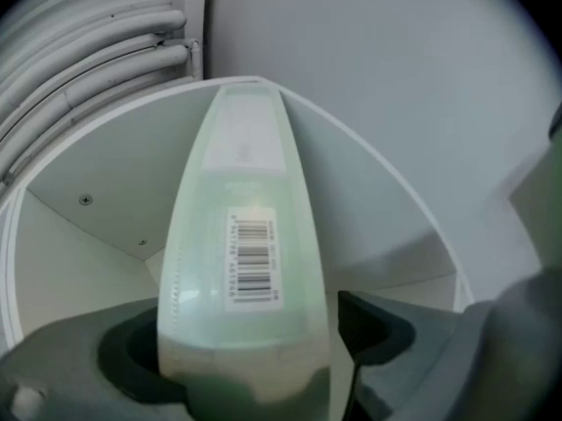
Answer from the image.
Operator: How long is the barcode label located at x=261, y=294 from one end to the other?
(A) 2.3 in
(B) 1.5 in
Robot: (B)
Operator: Depth reading at the barcode label located at x=261, y=294?
(A) 2.0 in
(B) 3.8 in
Robot: (A)
